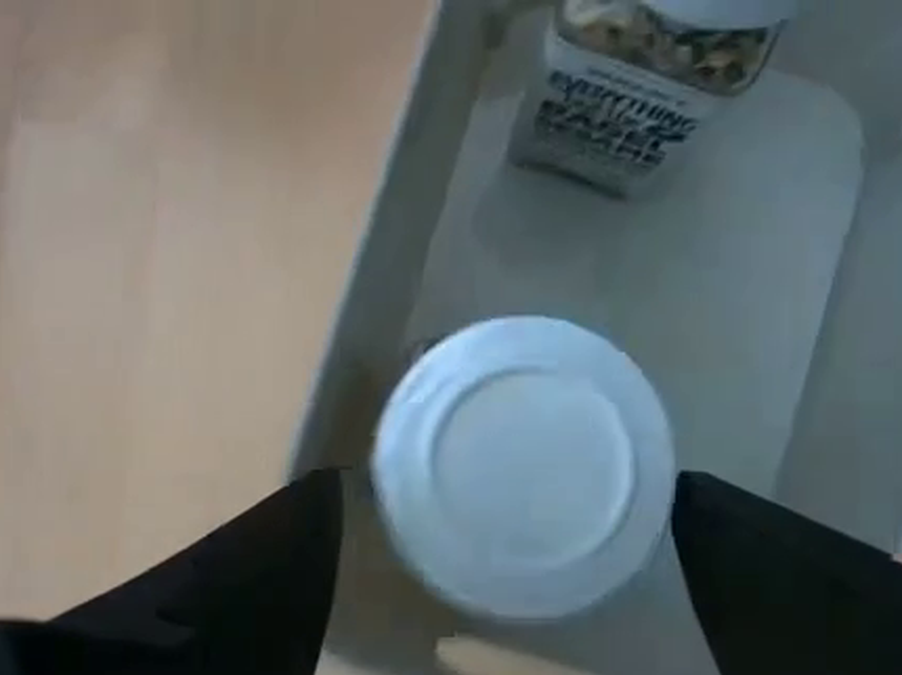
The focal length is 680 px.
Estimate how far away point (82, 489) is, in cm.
20.9
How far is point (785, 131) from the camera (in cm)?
21.1
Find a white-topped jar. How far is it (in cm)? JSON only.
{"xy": [649, 61], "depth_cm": 13.4}
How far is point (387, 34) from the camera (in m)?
0.216
